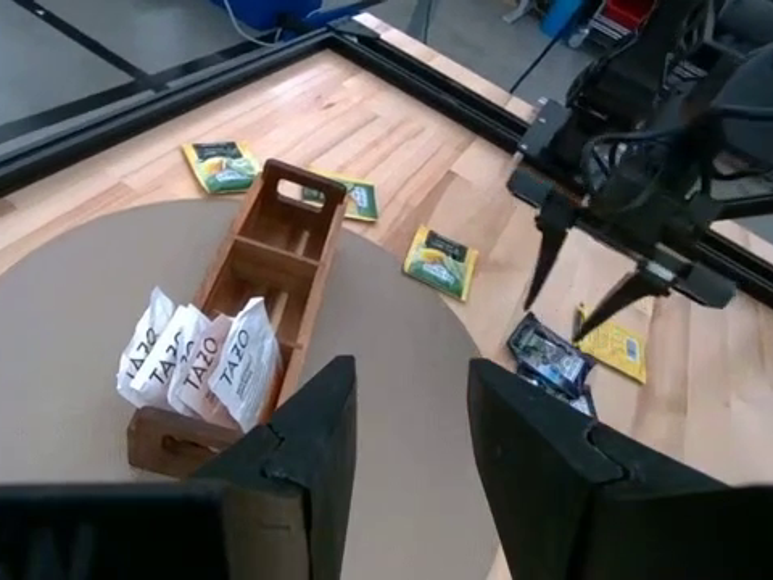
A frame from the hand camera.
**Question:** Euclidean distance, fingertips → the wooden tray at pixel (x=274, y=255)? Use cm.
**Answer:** 28.5 centimetres away.

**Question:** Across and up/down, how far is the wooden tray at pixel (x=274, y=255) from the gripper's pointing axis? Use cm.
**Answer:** You'd move 7.8 centimetres left and 4.7 centimetres down.

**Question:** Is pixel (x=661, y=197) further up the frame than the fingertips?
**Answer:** Yes.

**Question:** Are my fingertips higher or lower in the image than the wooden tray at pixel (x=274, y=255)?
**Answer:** The fingertips are lower in the image.

